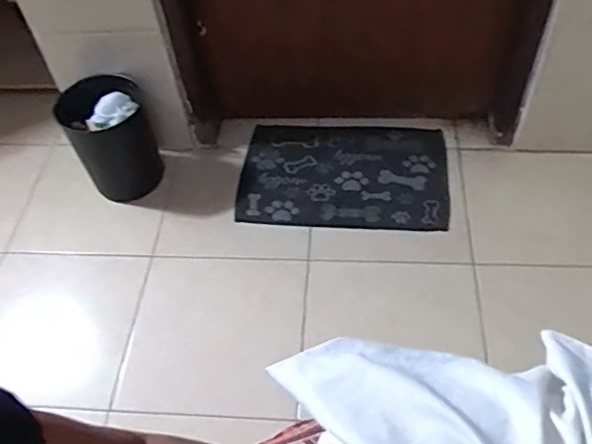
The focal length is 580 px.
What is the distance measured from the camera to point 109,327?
1433 mm

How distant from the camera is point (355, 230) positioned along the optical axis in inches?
59.06

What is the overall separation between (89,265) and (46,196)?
0.302 meters

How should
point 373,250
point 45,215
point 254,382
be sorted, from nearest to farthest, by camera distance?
point 254,382 → point 373,250 → point 45,215

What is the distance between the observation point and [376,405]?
0.514m

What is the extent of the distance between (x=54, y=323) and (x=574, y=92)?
1462 mm

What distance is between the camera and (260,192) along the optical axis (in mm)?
1575

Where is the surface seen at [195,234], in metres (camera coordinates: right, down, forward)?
(-0.269, 0.034, 1.541)

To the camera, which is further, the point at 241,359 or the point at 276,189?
the point at 276,189

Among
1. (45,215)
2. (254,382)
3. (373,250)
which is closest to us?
(254,382)

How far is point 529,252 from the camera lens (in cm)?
143.8

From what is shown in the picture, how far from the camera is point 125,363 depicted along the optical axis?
1369 millimetres

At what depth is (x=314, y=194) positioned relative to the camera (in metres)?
1.579

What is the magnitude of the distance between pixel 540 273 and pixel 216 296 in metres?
0.789

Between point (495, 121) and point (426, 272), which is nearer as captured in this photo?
point (426, 272)

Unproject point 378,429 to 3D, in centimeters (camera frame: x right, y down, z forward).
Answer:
(7.0, 17.5, 48.8)

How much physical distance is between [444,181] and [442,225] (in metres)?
0.141

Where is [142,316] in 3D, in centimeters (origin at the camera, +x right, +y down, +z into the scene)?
(-37.7, 23.3, 142.1)

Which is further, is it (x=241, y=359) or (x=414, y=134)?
(x=414, y=134)

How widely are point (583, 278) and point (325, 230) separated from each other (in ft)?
2.071

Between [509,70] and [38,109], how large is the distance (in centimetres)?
145.2

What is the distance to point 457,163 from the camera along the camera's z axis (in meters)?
1.602

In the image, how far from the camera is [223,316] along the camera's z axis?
139.3 cm
